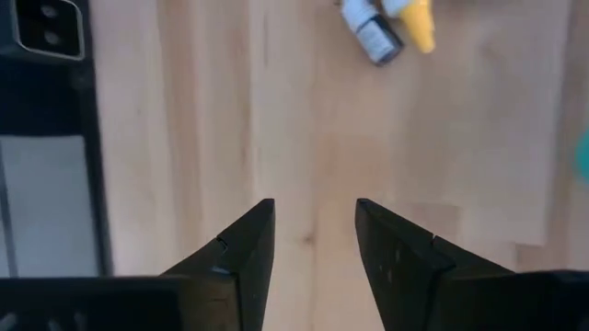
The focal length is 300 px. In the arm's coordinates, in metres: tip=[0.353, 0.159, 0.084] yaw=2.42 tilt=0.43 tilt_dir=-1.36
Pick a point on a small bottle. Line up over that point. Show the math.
Small bottle: pixel (379, 39)
Going straight down, the gripper lands at: (359, 180)
Offset right in the picture ≈ 0.012 m
Offset up in the picture ≈ 0.080 m
Picture right, in the arm's axes = (cos(yaw), sin(yaw)) = (cos(2.42), sin(2.42)) = (-0.751, 0.661)
Picture up, in the arm's axes = (-sin(yaw), cos(yaw)) = (-0.661, -0.751)
Move = offset right × picture right + offset up × picture up = 0.012 × (-0.751, 0.661) + 0.080 × (-0.661, -0.751) = (-0.062, -0.052) m
Target = tip + move = (0.353, 0.159) + (-0.062, -0.052) = (0.291, 0.107) m
Length of the move = √((-0.062)² + (-0.052)²) = 0.081 m
Already lined up (within 0.02 m)? 0.081 ≥ 0.02, so no
